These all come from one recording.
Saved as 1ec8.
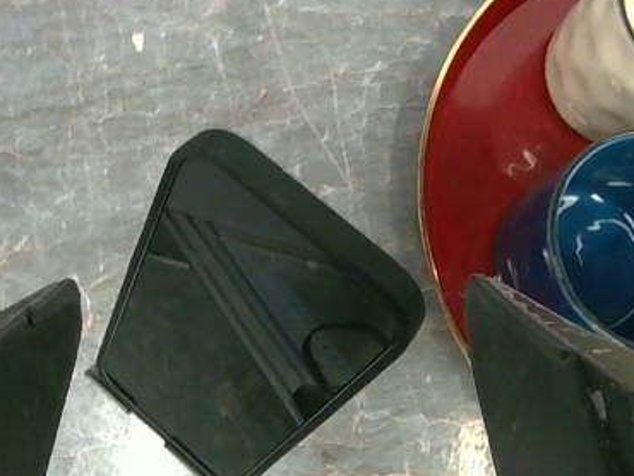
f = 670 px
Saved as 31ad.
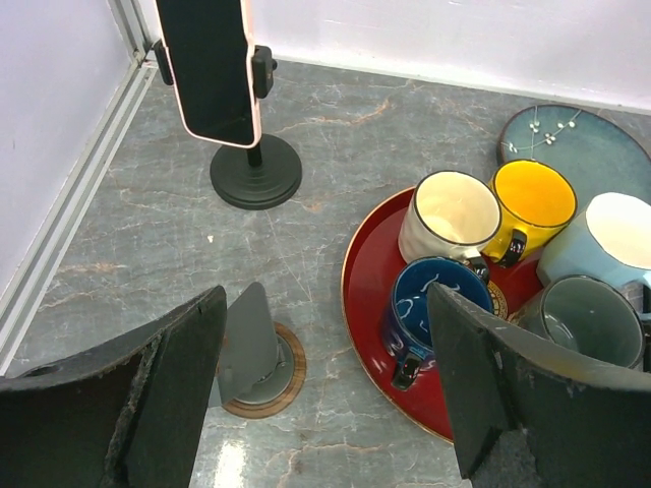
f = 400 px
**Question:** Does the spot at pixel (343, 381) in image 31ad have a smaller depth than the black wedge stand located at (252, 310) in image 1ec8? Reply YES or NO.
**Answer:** NO

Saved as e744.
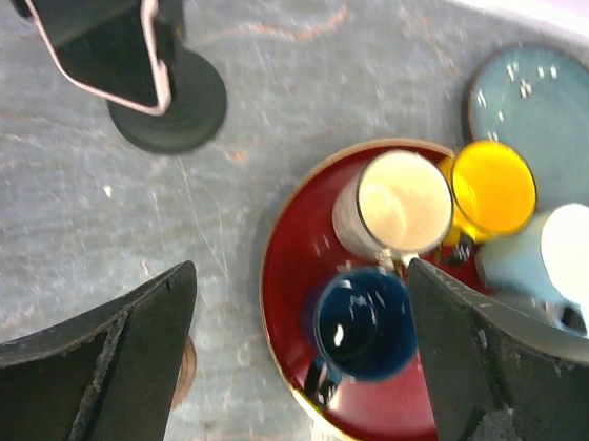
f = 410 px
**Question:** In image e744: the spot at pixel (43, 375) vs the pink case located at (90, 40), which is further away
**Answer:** The pink case located at (90, 40)

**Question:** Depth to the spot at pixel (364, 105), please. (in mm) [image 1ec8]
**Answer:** Approx. 351 millimetres

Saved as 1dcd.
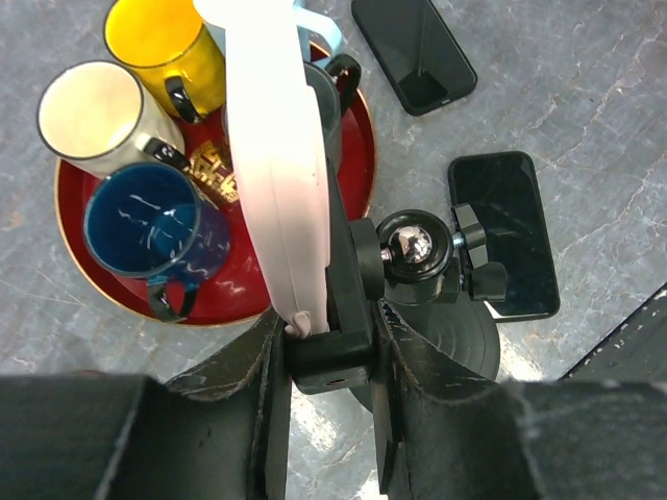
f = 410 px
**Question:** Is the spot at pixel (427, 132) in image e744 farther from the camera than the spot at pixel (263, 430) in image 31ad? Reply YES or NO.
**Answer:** YES

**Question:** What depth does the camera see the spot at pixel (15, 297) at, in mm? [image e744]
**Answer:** Approx. 354 millimetres

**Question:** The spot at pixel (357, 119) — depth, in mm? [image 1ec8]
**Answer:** Approx. 349 millimetres

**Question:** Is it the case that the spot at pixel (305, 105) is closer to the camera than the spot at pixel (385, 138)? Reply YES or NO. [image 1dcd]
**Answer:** YES

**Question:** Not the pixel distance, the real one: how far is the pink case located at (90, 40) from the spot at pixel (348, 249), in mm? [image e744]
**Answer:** Approx. 268 millimetres

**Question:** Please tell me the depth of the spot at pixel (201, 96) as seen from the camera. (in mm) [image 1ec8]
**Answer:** Approx. 345 millimetres

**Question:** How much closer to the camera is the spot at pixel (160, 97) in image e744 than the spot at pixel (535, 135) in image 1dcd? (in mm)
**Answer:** 111 millimetres

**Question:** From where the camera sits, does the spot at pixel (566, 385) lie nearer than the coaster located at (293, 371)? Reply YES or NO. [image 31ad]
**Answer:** YES

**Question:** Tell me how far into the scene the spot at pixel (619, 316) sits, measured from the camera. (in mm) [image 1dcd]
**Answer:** Approx. 340 millimetres

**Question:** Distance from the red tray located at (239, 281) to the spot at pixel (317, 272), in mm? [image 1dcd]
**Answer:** Approx. 280 millimetres

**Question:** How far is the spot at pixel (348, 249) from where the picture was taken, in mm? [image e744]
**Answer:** Approx. 398 millimetres

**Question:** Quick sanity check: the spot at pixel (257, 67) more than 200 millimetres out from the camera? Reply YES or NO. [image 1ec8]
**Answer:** YES

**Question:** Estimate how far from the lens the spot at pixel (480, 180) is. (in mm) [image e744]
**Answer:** Approx. 382 millimetres

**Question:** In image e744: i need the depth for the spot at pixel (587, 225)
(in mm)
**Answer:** Approx. 341 millimetres

